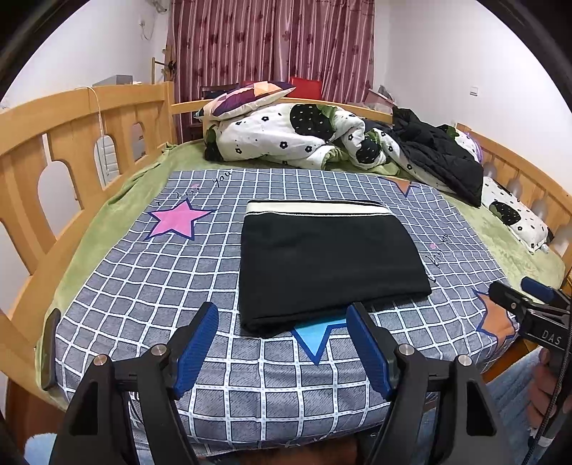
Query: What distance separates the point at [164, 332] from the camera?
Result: 25.6 centimeters.
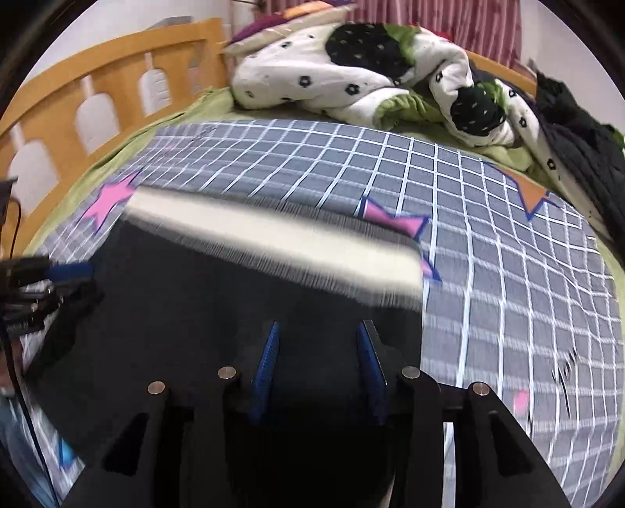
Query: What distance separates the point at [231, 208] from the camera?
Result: 17.0 centimeters.
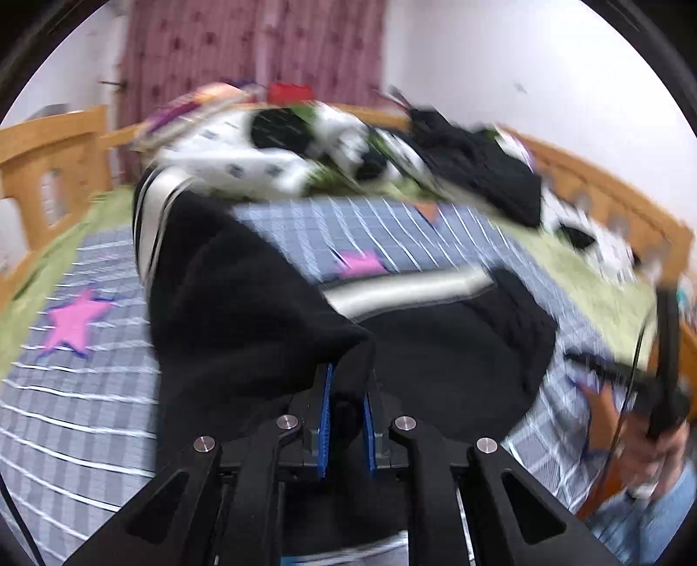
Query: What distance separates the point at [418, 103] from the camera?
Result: 172.9 centimeters.
